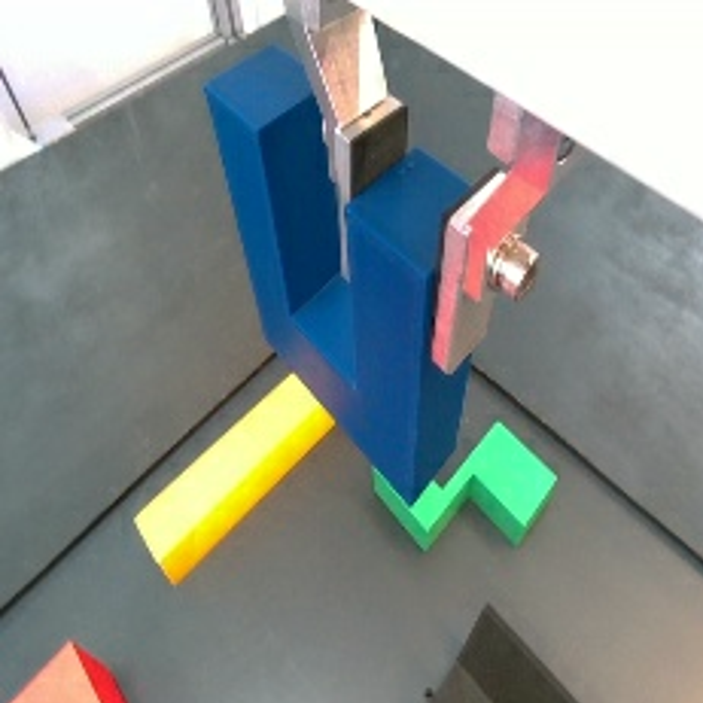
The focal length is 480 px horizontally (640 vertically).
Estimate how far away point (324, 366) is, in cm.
20.6
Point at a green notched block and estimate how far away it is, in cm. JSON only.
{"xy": [500, 476], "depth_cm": 38.0}
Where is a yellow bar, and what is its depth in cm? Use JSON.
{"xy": [229, 479], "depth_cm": 37.6}
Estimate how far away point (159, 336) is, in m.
0.419
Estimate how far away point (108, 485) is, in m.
0.398
